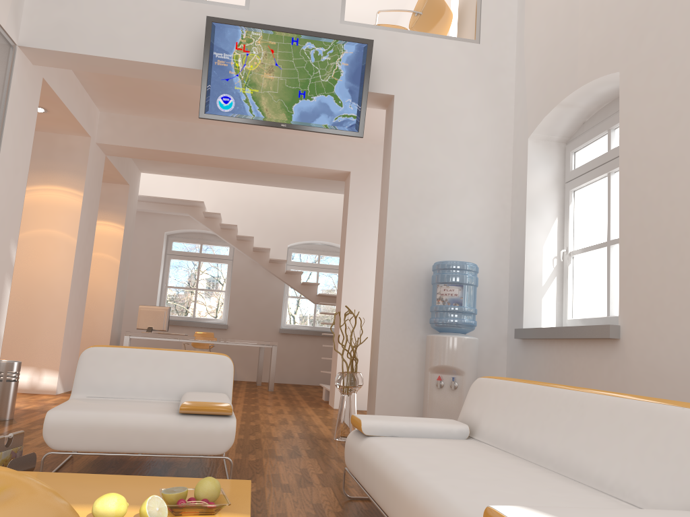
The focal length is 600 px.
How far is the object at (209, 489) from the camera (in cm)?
216.6
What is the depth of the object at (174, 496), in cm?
211.6
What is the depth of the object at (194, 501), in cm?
207.1
